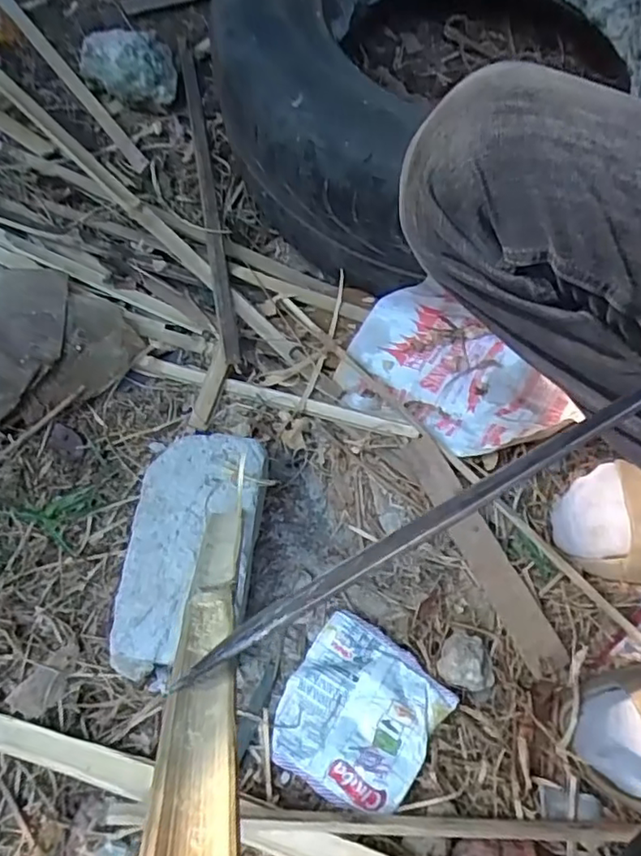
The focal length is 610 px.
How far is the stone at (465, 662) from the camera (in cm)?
51.3
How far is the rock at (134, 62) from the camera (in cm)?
76.1
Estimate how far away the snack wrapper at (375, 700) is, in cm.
50.2
